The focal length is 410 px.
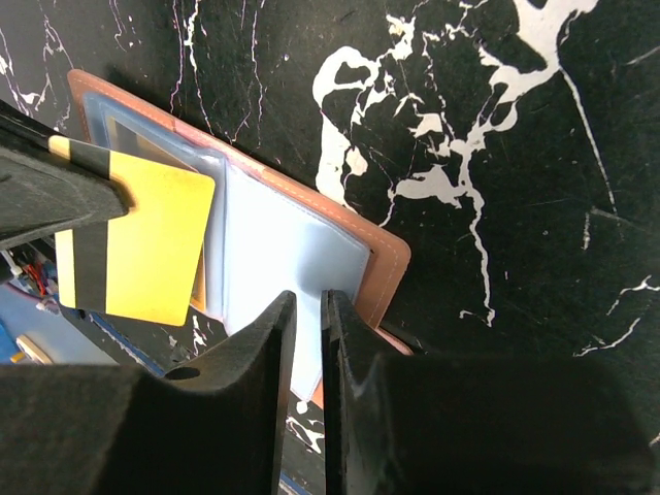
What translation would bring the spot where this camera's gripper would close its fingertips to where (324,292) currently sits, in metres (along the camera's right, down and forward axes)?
(0.006, -0.003, -0.008)

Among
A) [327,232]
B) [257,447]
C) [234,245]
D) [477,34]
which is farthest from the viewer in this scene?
[234,245]

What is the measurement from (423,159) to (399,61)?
0.083ft

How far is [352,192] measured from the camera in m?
0.128

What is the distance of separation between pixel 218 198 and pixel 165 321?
0.226ft

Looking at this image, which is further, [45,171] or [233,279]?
[233,279]

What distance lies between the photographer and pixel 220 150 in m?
0.147

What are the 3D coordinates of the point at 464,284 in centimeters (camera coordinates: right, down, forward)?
(4.0, 1.0, 12.2)

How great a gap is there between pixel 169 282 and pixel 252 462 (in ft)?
0.401

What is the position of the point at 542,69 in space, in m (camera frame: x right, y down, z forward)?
(0.045, -0.038, 0.084)

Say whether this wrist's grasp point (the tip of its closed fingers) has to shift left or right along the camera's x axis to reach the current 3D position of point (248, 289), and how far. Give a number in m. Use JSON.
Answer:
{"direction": "left", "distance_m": 0.027}

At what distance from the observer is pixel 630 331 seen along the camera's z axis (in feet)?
0.332

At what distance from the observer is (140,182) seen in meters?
0.145

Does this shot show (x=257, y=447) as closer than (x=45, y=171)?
Yes

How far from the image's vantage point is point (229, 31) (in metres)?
0.123

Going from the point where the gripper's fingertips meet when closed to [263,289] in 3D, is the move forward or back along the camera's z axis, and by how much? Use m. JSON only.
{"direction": "forward", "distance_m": 0.019}

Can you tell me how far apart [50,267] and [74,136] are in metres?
0.184

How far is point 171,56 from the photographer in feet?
0.465

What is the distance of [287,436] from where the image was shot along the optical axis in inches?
10.01

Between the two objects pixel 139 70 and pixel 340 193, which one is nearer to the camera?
pixel 340 193

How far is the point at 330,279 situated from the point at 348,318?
37 mm

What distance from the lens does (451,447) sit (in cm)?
3.0

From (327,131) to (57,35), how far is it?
14.0 centimetres

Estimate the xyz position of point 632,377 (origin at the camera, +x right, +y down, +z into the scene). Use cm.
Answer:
(8.1, 3.4, 10.7)

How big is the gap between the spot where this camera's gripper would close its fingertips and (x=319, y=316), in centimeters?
1.3

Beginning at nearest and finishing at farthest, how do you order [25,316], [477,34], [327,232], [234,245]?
[477,34] → [327,232] → [234,245] → [25,316]

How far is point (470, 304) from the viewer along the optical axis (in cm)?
12.4
